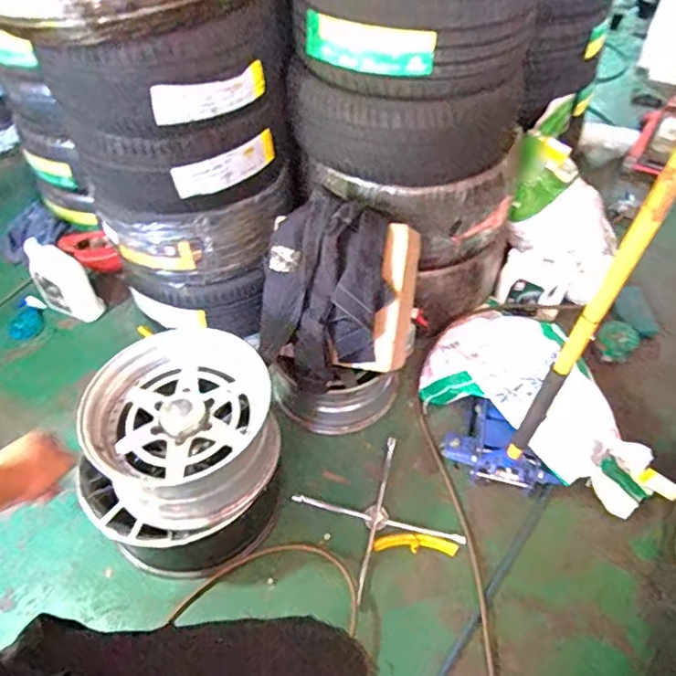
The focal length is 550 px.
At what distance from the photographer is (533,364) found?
67.23 inches

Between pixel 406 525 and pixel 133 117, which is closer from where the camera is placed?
pixel 133 117

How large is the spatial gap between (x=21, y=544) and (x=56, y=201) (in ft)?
4.476

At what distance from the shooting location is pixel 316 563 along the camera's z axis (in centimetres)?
148.4

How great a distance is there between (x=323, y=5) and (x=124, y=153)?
64.3 cm

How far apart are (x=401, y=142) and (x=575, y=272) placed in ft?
2.753

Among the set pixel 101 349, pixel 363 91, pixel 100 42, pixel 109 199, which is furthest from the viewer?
pixel 101 349

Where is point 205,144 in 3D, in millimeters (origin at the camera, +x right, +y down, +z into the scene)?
(-353, -517, 1469)

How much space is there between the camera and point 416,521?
153.9cm

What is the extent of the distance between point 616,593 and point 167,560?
46.23 inches

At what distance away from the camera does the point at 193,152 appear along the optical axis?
1481 mm

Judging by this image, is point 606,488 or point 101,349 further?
point 101,349

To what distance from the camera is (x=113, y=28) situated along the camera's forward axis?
3.951ft

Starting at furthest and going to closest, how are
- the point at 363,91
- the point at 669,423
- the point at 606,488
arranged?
the point at 669,423 → the point at 606,488 → the point at 363,91

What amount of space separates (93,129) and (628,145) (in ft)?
7.247

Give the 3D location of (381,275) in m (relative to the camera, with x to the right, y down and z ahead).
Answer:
(0.115, -0.166, 1.454)

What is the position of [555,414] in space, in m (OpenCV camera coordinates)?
(0.606, 0.212, 1.528)

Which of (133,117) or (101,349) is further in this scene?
(101,349)

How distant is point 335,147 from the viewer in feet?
5.021

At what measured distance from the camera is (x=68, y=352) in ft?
6.912

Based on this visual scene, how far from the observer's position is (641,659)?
128.5 cm

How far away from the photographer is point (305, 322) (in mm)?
1537

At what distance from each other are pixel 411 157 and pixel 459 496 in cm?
95.1
